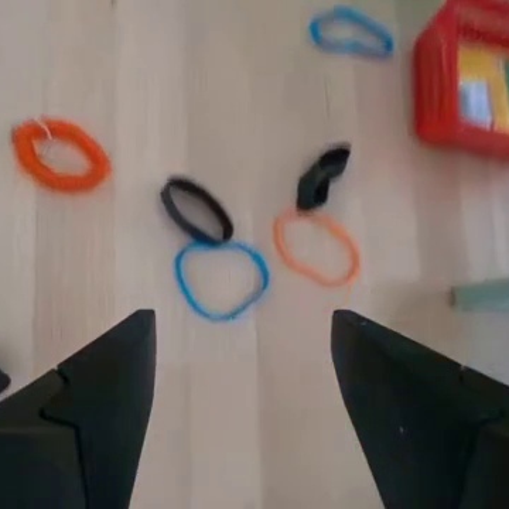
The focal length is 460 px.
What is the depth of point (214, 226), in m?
0.306
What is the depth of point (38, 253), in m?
0.273
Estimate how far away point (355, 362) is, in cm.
9.5
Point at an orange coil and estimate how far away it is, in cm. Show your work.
Location: (289, 217)
Endpoints: (275, 223), (359, 270)
Size in the image = √((359 − 275)² + (270 − 223)²) = 96 px
Physical size ≈ 7.3 cm
Depth = focal length × physical size / size in the image = 460 × 7.3 / 96 = 35.0 cm
